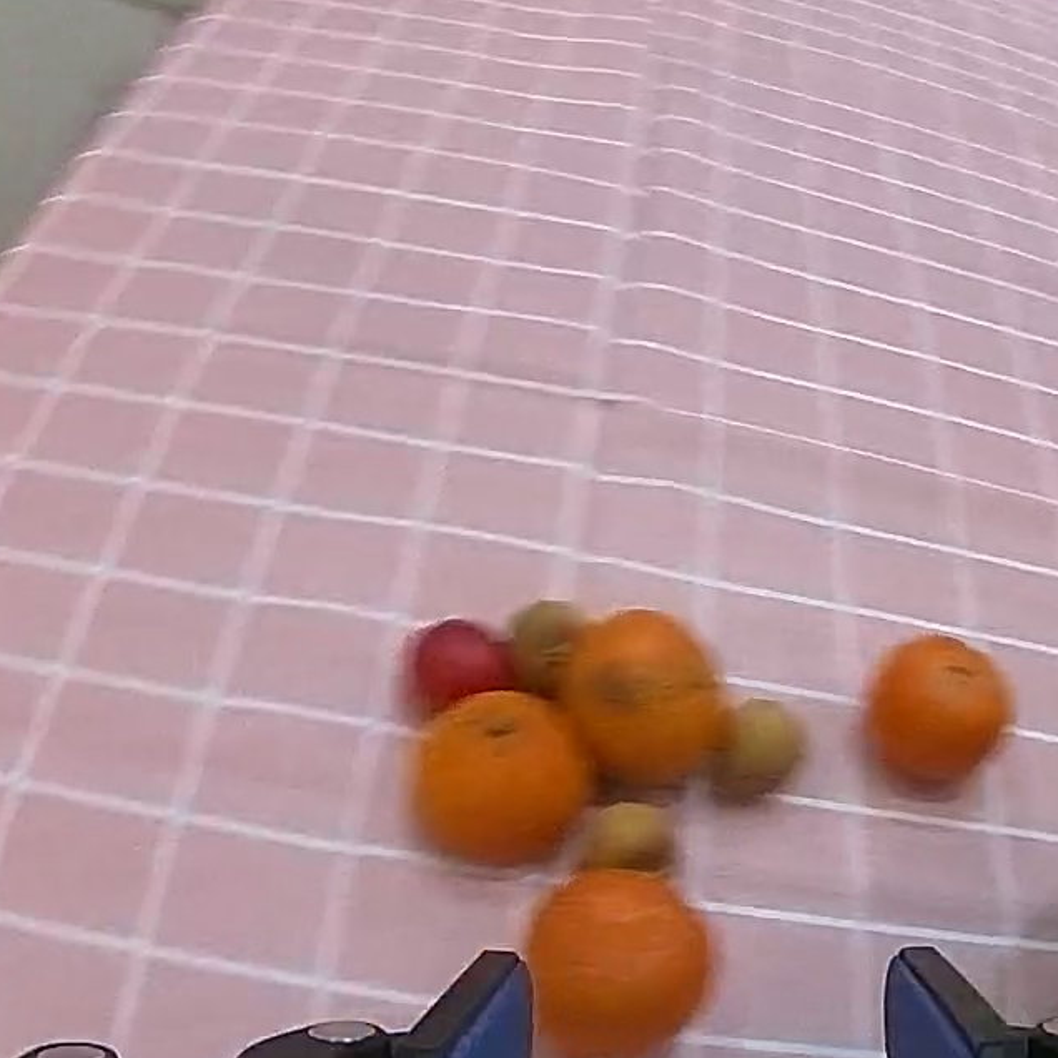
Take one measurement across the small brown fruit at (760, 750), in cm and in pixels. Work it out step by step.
Real size: about 2.8 cm
Edges: (744, 800), (776, 703)
Size in pixels = sqrt((776 - 744)^2 + (800 - 703)^2) = 102 px
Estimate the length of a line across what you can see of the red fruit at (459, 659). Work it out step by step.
Real size: about 2.8 cm
Edges: (407, 677), (505, 645)
Size in pixels = sqrt((505 - 407)^2 + (677 - 645)^2) = 103 px
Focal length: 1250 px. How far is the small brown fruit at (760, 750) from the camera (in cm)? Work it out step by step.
Distance from the camera = focal length * real size / size in pixels = 1250 * 2.8 / 102 = 34.3 cm
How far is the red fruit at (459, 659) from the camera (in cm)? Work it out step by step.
Distance from the camera = focal length * real size / size in pixels = 1250 * 2.8 / 103 = 34.0 cm
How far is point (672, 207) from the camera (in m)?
0.535
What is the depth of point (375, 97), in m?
0.543
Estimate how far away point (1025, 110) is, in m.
0.727
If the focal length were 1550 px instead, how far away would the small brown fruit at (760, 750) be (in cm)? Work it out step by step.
Distance from the camera = focal length * real size / size in pixels = 1550 * 2.8 / 102 = 42.5 cm
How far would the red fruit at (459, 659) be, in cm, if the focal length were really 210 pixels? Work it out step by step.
Distance from the camera = focal length * real size / size in pixels = 210 * 2.8 / 103 = 5.7 cm
